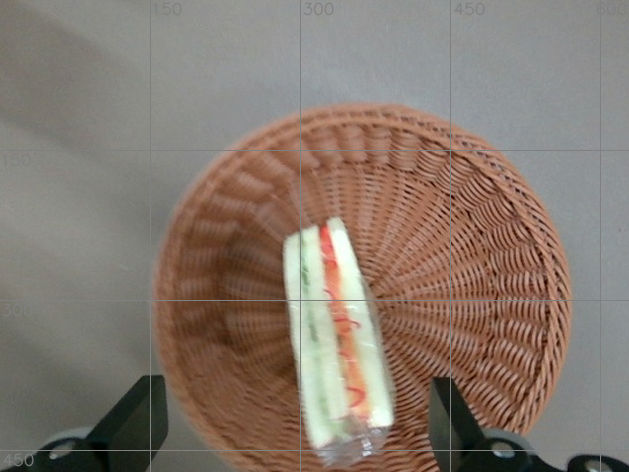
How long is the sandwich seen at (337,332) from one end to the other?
15.4 centimetres.
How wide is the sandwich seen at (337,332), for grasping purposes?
5.4 centimetres.
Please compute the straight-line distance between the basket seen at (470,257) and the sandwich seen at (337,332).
13.2 centimetres.
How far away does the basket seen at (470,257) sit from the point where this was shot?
34.6 centimetres.
